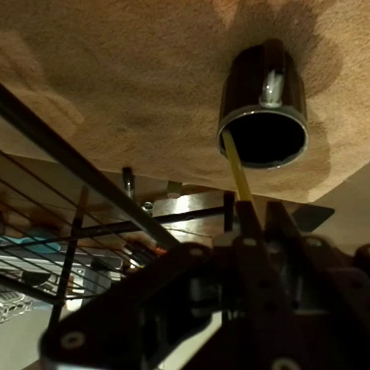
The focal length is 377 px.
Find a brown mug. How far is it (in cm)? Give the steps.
Location: (243, 87)
Edges: (258, 44), (264, 169)
Span in pixels = sqrt((264 - 258)^2 + (169 - 44)^2) = 125 px
Actual span: about 10.5 cm
Distance = focal length * actual span / span in pixels = 377 * 10.5 / 125 = 31.7 cm
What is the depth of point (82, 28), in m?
0.318
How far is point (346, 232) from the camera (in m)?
2.158
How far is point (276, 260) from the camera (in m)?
0.140
